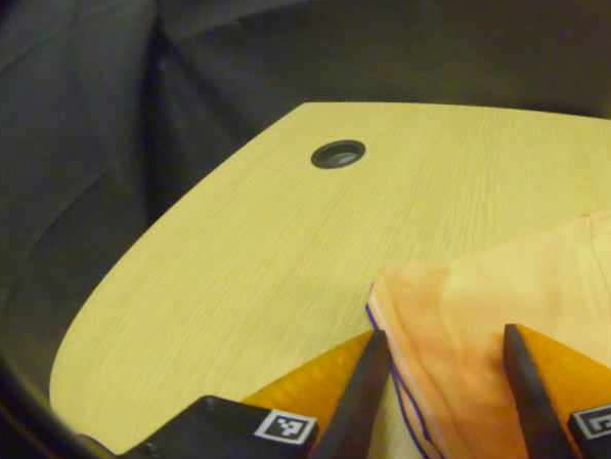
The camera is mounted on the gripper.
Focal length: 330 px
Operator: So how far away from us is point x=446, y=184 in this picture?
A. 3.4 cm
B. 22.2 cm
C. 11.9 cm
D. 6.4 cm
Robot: B. 22.2 cm
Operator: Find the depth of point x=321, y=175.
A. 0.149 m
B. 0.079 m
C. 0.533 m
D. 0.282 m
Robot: D. 0.282 m
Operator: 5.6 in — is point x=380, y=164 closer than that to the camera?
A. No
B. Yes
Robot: A. No
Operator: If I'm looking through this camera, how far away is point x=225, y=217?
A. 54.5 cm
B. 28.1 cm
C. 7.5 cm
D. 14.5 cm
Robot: B. 28.1 cm
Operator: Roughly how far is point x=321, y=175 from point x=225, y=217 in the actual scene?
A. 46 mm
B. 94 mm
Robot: B. 94 mm
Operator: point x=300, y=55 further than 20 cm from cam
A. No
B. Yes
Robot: B. Yes
